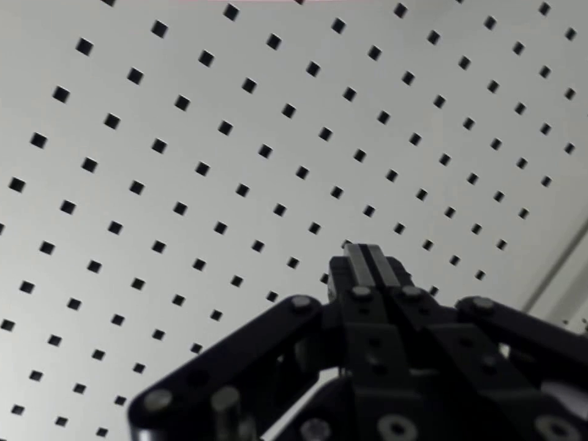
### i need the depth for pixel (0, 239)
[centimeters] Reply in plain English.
Pixel (0, 239) lies at roughly 32.0 cm from the camera.

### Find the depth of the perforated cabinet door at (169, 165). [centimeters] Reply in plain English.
Measured from the camera, the perforated cabinet door at (169, 165) is 33.6 cm away.

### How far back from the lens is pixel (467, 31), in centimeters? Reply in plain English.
Along the camera's viewing axis, pixel (467, 31) is 36.8 cm out.

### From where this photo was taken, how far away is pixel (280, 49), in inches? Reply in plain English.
From the viewpoint of this photo, pixel (280, 49) is 13.1 in away.

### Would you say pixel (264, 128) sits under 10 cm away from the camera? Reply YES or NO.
NO

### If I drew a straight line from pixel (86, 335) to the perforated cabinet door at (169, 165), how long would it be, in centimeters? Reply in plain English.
The 3D distance between pixel (86, 335) and the perforated cabinet door at (169, 165) comes to 16.6 cm.

